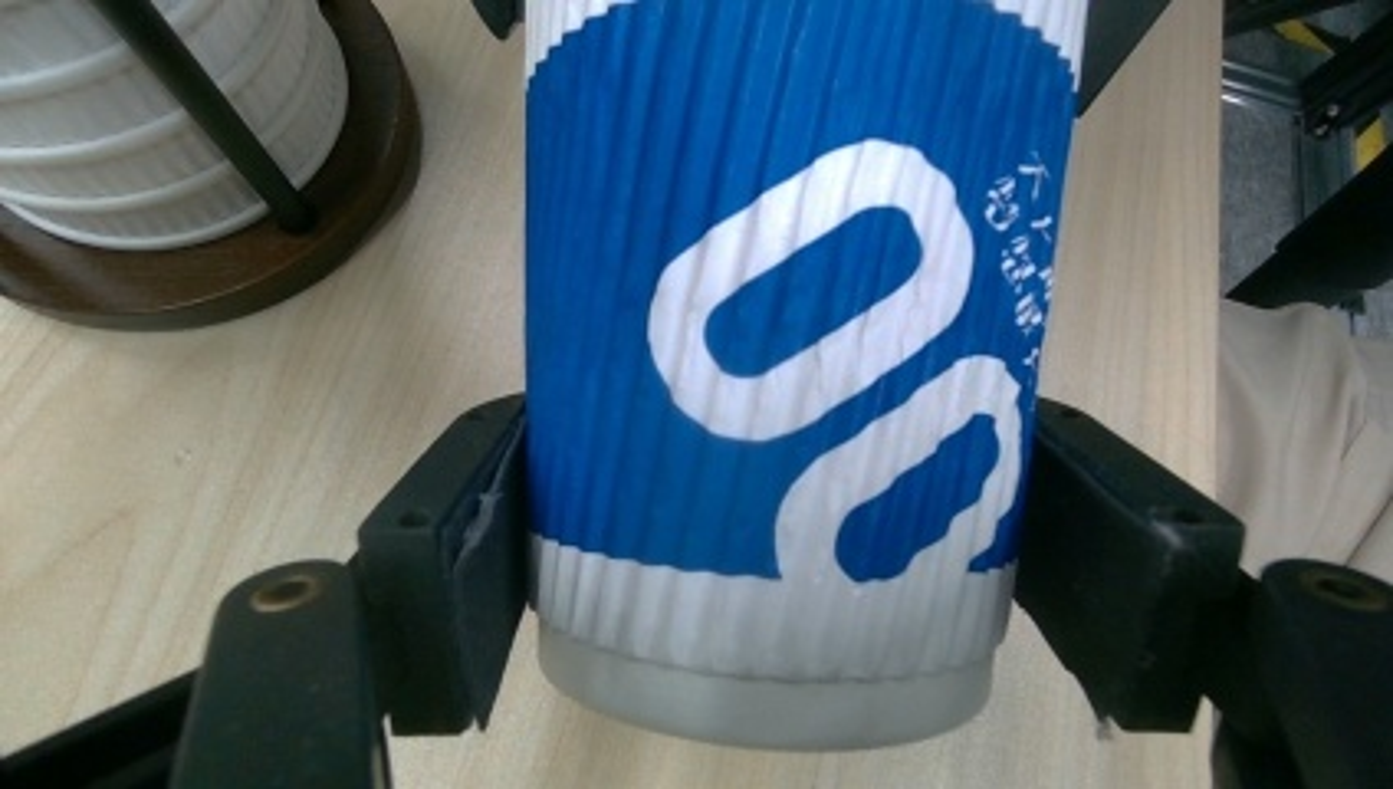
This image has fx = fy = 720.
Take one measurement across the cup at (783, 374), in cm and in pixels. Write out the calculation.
True size ≈ 5.0 cm
Edges: (527, 374), (1036, 374)
Apparent size = 1036 - 527 = 509 px
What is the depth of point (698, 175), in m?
0.059
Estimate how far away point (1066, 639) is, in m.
0.076
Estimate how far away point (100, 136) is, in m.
0.123
